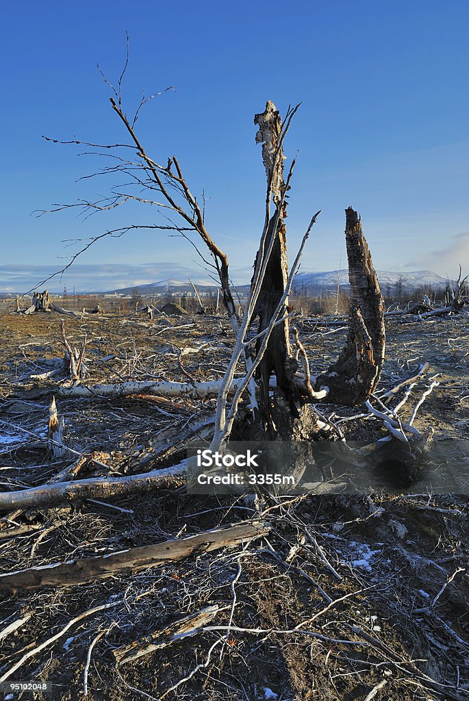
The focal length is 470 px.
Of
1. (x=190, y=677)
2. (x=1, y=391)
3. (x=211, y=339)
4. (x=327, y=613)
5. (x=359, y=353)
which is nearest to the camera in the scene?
(x=190, y=677)

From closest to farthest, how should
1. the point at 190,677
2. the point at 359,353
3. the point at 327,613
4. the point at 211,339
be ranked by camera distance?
the point at 190,677 < the point at 327,613 < the point at 359,353 < the point at 211,339

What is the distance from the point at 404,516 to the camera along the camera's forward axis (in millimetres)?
3307

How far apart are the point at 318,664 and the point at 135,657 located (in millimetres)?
855

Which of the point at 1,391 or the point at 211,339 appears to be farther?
the point at 211,339

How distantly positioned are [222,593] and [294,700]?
0.69m

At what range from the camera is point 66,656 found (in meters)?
2.26

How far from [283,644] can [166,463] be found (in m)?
1.72

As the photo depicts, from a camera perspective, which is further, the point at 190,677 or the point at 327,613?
the point at 327,613

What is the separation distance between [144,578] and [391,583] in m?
1.45

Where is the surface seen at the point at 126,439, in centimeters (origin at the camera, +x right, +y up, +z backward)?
(-98, -81, -427)

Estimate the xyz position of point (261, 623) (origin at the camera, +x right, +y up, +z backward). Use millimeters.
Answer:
(137, -1407, -2422)

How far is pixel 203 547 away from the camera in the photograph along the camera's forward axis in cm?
293

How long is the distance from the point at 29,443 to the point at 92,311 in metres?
13.9

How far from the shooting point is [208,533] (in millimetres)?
2971

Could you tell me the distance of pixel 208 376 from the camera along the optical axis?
265 inches

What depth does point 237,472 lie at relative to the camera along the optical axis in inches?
138

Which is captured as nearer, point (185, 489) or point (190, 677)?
point (190, 677)

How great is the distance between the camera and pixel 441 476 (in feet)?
12.0

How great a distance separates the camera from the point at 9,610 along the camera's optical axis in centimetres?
256

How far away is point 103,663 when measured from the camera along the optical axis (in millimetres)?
2201

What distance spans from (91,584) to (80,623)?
278 millimetres

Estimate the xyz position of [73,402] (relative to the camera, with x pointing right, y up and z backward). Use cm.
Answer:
(-193, -62, -565)
